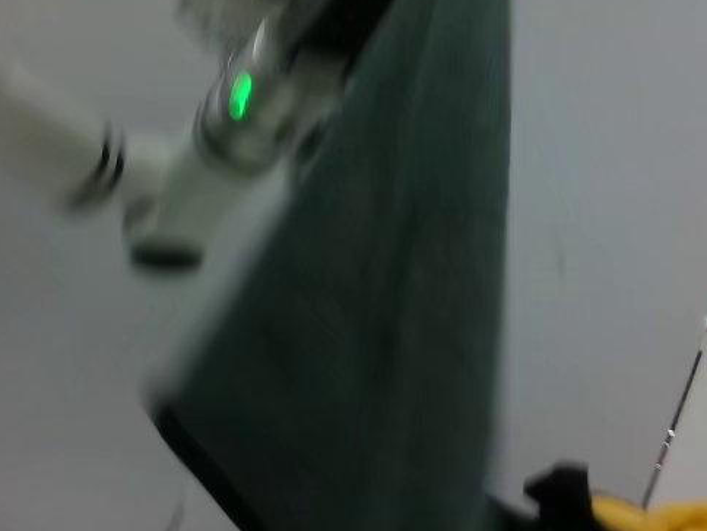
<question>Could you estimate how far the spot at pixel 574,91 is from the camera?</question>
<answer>Estimated at 81.1 centimeters.</answer>
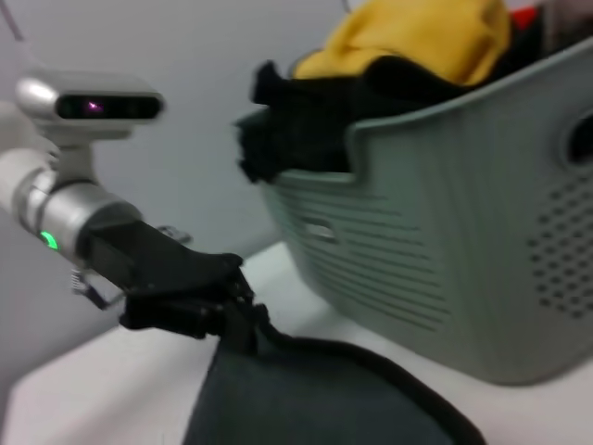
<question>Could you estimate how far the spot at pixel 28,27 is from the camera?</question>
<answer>Estimated at 65.3 centimeters.</answer>
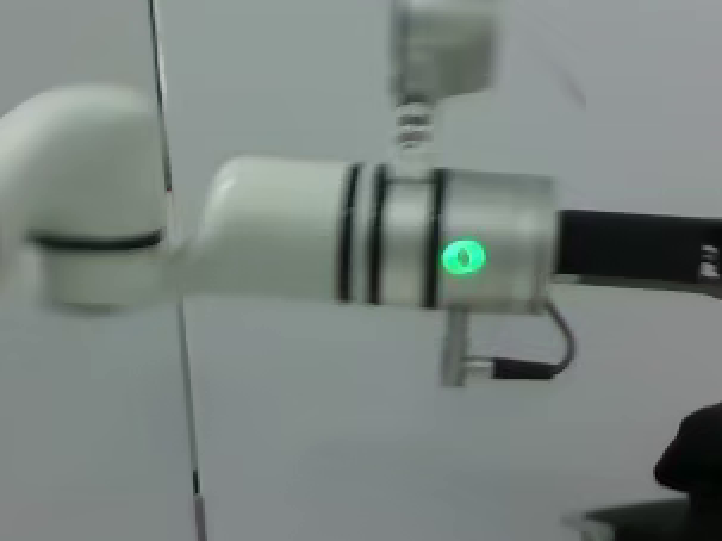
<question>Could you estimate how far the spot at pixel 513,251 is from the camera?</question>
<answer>Estimated at 54.3 centimeters.</answer>
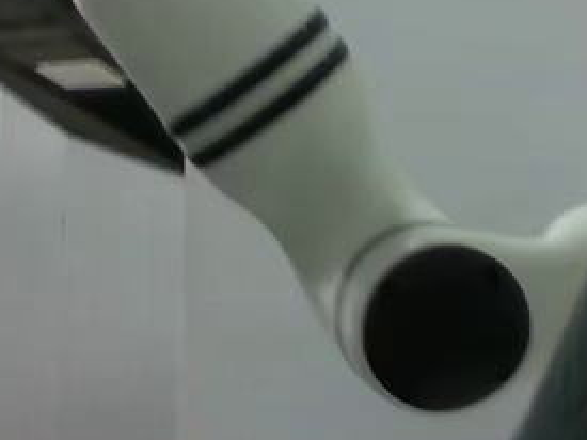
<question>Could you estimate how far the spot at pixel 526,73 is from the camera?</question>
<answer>Estimated at 74.6 centimeters.</answer>
